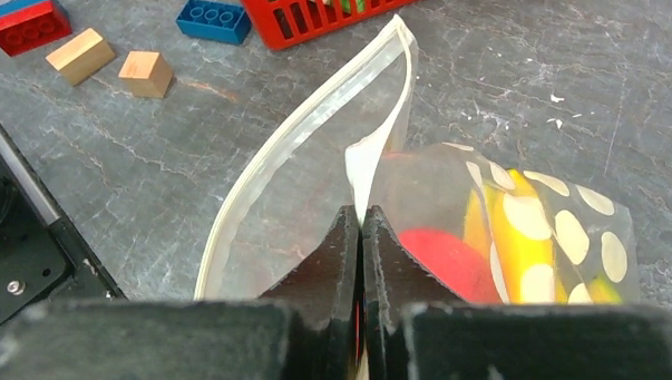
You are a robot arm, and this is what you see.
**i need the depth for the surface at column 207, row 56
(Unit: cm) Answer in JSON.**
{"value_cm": 46}

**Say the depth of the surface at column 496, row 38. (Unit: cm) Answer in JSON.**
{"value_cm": 42}

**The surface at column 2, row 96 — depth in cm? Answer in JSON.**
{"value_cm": 47}

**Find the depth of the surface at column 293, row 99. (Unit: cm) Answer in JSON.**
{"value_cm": 42}

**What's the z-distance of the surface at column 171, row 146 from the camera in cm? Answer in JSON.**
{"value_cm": 42}

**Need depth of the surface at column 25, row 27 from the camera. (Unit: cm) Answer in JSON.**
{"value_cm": 48}

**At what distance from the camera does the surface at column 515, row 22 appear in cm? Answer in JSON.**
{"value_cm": 43}

